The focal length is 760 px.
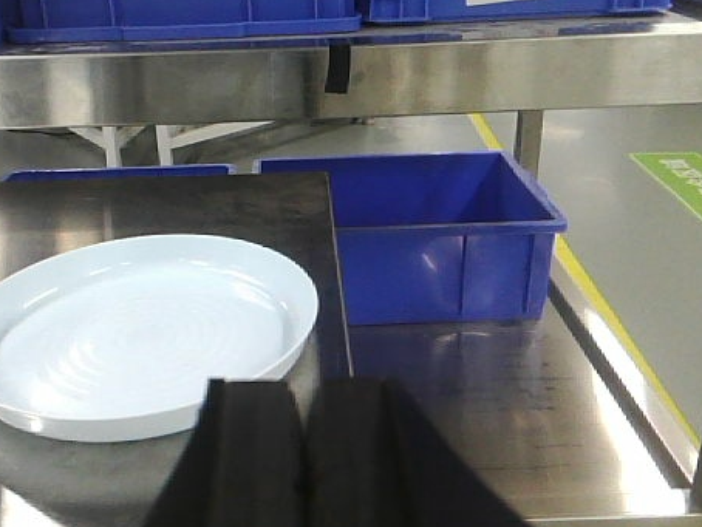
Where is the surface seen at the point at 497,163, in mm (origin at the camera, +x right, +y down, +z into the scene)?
(266, -184, 1410)

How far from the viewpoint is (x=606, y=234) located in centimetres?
203.5

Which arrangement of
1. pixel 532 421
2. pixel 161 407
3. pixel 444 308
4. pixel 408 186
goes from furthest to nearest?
pixel 408 186, pixel 444 308, pixel 532 421, pixel 161 407

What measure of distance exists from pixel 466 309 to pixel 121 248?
30.33 inches

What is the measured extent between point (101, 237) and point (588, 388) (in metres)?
0.715

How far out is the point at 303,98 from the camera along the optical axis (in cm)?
59.7

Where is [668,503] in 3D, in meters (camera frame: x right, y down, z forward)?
(0.330, 0.249, 0.843)

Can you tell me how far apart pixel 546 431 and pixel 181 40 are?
2.036ft

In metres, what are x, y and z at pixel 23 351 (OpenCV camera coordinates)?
(-0.168, 0.045, 0.387)

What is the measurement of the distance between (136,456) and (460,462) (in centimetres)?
25.3

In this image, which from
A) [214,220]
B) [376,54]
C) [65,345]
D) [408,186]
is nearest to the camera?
[65,345]

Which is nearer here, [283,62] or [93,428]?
[93,428]

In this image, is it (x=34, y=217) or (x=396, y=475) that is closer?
(x=396, y=475)

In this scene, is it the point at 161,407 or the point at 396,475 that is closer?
the point at 396,475

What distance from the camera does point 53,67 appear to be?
22.69 inches

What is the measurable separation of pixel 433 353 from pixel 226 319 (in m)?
0.716

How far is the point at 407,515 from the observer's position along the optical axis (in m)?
0.087

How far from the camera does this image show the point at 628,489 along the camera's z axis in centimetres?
86.6

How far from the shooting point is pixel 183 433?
13.15 inches

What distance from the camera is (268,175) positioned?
0.617 m

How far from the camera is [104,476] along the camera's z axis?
31.0 centimetres

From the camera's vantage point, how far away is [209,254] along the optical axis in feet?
1.518

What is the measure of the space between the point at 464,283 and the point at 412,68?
1.932 feet
